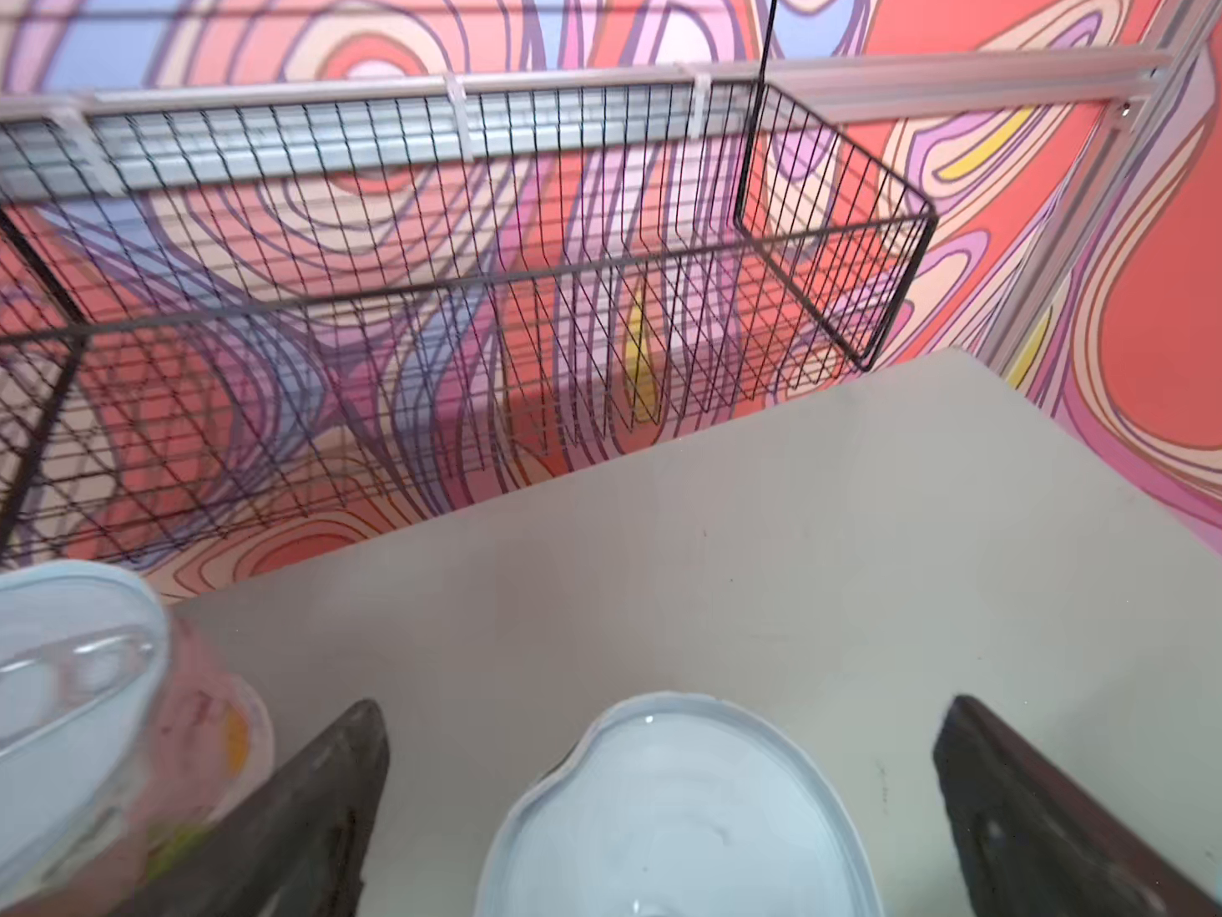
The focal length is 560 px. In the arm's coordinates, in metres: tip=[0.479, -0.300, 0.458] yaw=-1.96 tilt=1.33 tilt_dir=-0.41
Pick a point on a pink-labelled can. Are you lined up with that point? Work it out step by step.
Pink-labelled can: pixel (27, 706)
Spot straight below the gripper: (628, 887)
Offset right in the picture ≈ -0.131 m
Offset up in the picture ≈ 0.017 m
Picture right, in the arm's axes = (cos(yaw), sin(yaw)) = (cos(-1.96), sin(-1.96)) = (-0.379, -0.925)
Picture up, in the arm's axes = (-sin(yaw), cos(yaw)) = (0.925, -0.379)
Move = offset right · picture right + offset up · picture up = -0.131 · (-0.379, -0.925) + 0.017 · (0.925, -0.379) = (0.065, 0.115) m
Goal = tip + move = (0.479, -0.300) + (0.065, 0.115) = (0.544, -0.185) m
Length of the move = √(0.065² + 0.115²) = 0.132 m
Lined up (within 0.02 m)? 0.132 ≥ 0.02, so no
